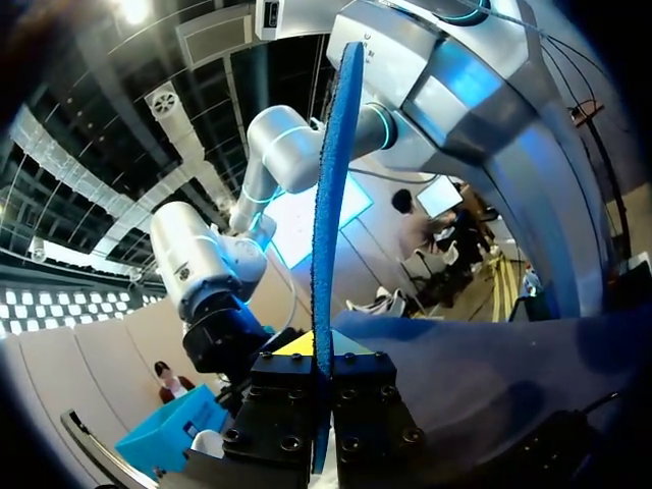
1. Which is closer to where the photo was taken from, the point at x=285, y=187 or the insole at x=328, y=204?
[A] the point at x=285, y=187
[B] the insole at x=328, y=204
B
